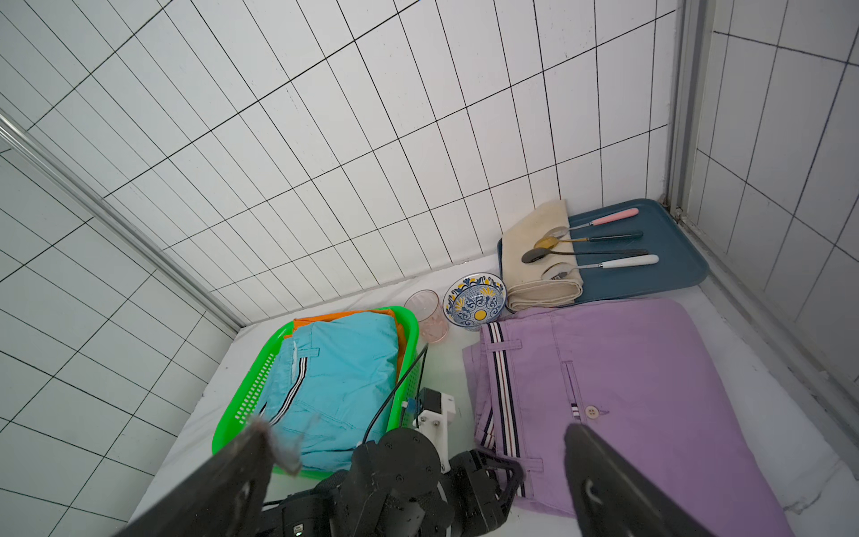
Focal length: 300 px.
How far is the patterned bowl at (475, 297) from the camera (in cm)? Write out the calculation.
True size: about 12.0 cm
Edge pixels: (447, 317), (503, 284)
Size in pixels = sqrt((503 - 447)^2 + (317 - 284)^2) = 65 px
Depth = focal length * true size / size in pixels = 300 * 12.0 / 65 = 55.4 cm
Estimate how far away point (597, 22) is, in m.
0.442
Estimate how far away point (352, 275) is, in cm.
80.1
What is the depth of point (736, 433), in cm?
30.7
